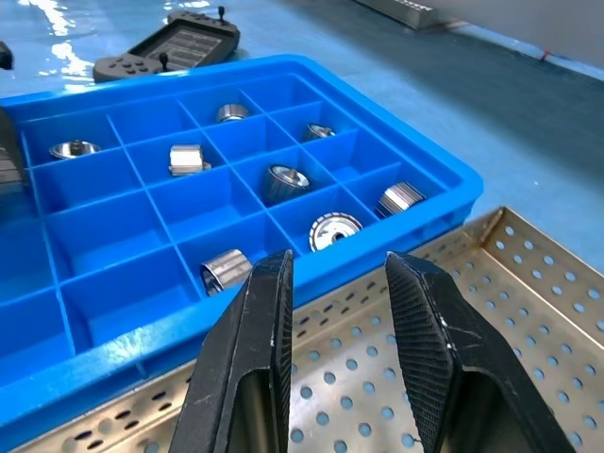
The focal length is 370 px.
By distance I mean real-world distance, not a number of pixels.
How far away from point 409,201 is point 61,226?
0.683 feet

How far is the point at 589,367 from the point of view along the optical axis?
20.9cm

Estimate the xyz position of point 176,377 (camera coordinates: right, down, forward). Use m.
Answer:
(-0.051, 0.063, 0.155)

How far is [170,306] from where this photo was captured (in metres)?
0.207

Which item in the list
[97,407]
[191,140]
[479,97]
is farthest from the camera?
[479,97]

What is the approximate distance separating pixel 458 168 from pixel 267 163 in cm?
12.9

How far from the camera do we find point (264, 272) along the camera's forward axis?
3.14 inches

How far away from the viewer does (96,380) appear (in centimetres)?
13.0

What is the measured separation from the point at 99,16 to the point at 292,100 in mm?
354

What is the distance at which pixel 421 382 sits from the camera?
0.243 feet

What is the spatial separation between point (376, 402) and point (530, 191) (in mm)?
222

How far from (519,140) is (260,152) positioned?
0.847 feet

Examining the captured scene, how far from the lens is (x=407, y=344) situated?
0.083 metres

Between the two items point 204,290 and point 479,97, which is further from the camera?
point 479,97

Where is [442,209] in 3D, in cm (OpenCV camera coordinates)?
(8.3, -1.0, 21.1)

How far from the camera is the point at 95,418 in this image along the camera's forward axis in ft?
0.462

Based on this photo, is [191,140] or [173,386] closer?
[173,386]

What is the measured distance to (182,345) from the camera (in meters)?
0.150

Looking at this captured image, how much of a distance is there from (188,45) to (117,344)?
1.169 feet

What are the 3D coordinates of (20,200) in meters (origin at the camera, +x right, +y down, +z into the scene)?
(-0.158, -0.015, 0.209)

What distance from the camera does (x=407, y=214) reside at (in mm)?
205

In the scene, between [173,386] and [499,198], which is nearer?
[173,386]

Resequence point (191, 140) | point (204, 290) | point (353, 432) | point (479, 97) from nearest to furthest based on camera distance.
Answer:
point (353, 432), point (204, 290), point (191, 140), point (479, 97)
